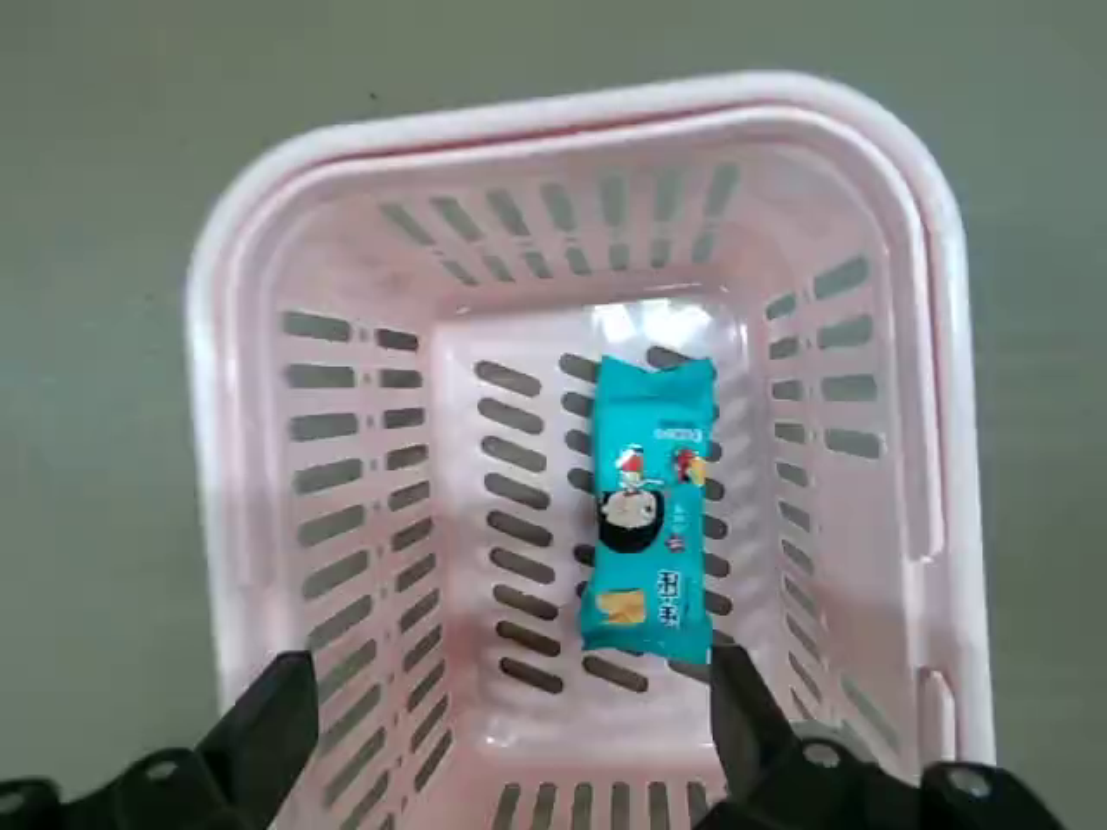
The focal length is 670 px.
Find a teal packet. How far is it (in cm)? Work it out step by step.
Pixel: (651, 415)
Opposite edges: (644, 651), (653, 372)
Span in the image = sqrt((653 - 644)**2 + (651 - 372)**2) = 279 px
True span ~ 11.9 cm
Distance = focal length * true span / span in the image = 670 * 11.9 / 279 = 28.6 cm
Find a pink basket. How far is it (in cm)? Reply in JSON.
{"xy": [412, 286], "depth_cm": 27.6}
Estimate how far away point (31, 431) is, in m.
0.354
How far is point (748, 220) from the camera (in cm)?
22.5
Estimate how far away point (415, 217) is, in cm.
20.9
